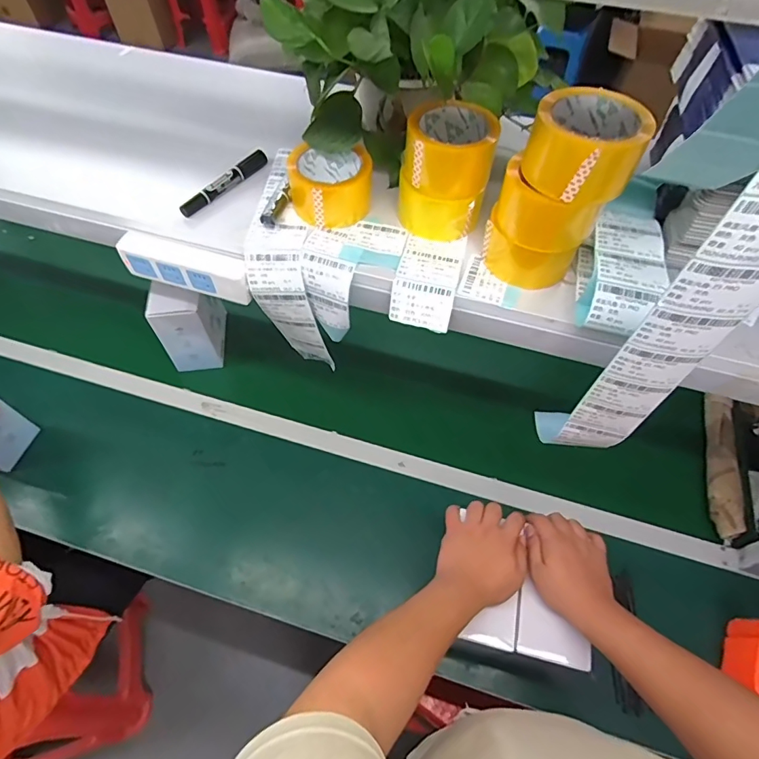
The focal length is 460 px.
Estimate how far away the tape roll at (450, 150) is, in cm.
52.8
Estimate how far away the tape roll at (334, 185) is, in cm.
56.8
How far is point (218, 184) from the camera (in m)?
0.589
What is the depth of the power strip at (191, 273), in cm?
58.2
